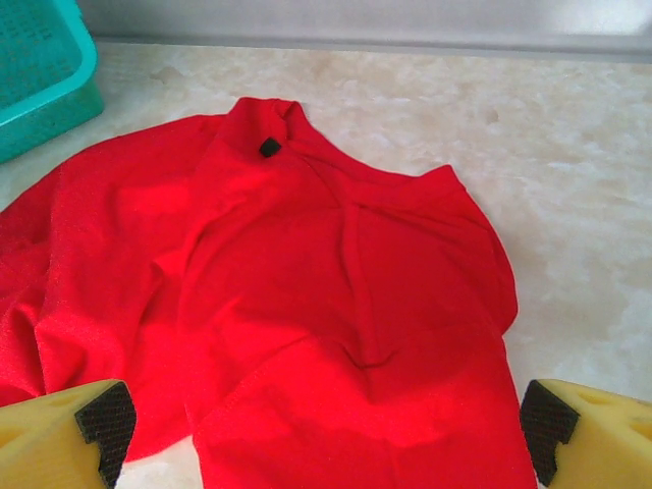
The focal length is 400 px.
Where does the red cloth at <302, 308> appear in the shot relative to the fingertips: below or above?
above
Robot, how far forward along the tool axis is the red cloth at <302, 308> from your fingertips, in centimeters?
15.3 cm
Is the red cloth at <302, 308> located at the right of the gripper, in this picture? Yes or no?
no
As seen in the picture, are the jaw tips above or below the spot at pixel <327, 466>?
above
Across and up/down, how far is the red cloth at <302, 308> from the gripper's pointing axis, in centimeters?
left 1.6 cm, then down 7.8 cm
